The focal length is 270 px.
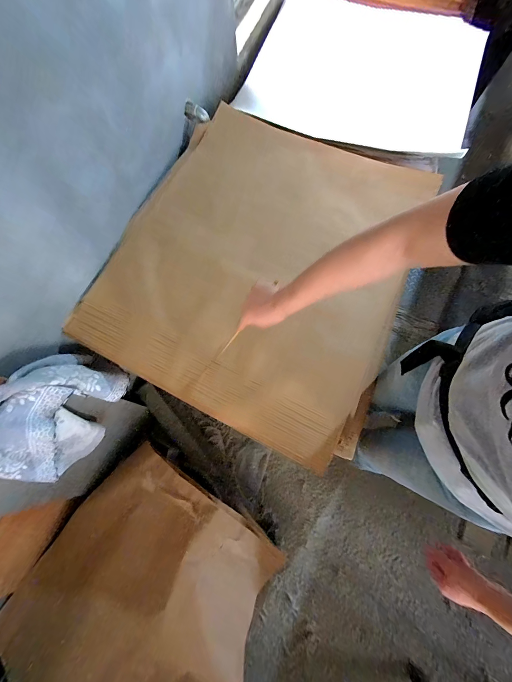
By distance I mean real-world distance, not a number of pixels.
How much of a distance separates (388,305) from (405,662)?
4.294 ft

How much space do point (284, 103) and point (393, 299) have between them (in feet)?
5.89

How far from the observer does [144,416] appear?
1.09 meters

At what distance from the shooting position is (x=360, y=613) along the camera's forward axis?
103.5 cm

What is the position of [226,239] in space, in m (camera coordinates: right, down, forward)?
(-0.084, -0.295, 0.777)

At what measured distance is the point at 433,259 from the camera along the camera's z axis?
30.8cm

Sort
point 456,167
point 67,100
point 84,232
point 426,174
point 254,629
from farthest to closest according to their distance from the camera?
point 254,629 > point 456,167 > point 426,174 > point 84,232 > point 67,100

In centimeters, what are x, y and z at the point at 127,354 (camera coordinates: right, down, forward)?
(-31.2, 3.4, 65.3)

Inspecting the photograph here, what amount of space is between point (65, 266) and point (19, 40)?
40.1 centimetres

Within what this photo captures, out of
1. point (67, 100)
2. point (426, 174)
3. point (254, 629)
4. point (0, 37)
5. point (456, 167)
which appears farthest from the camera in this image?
point (254, 629)

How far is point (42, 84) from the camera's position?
50.3 centimetres

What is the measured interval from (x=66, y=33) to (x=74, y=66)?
43 mm

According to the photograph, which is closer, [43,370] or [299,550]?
[43,370]

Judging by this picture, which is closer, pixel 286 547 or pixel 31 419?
pixel 31 419

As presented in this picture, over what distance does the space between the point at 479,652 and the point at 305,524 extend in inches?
28.06

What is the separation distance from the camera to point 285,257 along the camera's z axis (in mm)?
770

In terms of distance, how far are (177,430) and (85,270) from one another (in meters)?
0.70

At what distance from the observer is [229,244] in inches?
30.53

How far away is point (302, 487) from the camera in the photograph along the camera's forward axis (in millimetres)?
1181

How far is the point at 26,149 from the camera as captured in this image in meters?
0.53

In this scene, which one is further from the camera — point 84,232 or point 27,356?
point 84,232

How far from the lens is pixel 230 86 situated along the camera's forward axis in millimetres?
970

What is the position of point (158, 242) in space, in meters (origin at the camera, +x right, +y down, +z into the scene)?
(-0.274, -0.278, 0.759)
